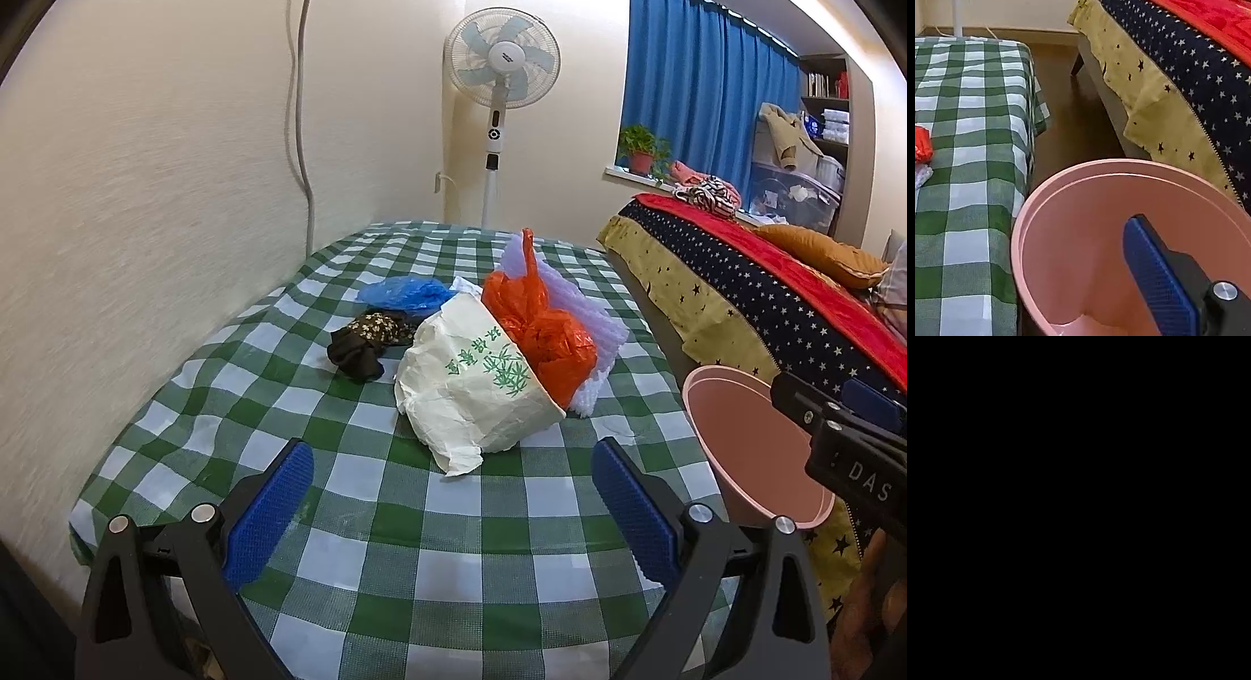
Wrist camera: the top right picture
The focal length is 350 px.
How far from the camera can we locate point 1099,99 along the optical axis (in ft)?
4.227

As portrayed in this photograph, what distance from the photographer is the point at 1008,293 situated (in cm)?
22.3

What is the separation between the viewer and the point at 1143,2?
659 mm

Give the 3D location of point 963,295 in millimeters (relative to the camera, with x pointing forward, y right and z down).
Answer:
(206, -73, 85)

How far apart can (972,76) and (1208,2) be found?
46.3 cm

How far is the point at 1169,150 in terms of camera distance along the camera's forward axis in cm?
52.3

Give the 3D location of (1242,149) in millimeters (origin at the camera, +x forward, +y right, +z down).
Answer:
(356, 179, -16)

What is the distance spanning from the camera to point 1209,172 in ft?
1.348

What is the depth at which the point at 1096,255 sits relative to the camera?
43.5 centimetres

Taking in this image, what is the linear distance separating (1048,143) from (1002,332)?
0.863 m

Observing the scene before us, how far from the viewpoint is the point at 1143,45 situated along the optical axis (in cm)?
64.2

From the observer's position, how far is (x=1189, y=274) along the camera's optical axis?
0.288 feet

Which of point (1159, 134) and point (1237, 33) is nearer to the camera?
point (1237, 33)

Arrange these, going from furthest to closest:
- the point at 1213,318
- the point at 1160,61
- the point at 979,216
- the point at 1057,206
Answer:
1. the point at 1160,61
2. the point at 1057,206
3. the point at 979,216
4. the point at 1213,318

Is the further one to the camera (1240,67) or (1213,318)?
(1240,67)

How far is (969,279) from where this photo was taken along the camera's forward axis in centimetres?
21.6

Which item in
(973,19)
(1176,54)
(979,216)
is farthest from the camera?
(973,19)

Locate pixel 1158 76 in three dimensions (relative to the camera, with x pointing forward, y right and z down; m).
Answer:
(0.555, 0.130, -0.146)

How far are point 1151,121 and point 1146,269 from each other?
0.493 metres

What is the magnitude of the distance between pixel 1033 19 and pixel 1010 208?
1.499 m

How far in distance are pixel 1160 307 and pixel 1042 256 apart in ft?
0.903

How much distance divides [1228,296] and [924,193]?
0.264 m

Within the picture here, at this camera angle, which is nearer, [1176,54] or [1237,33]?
[1237,33]
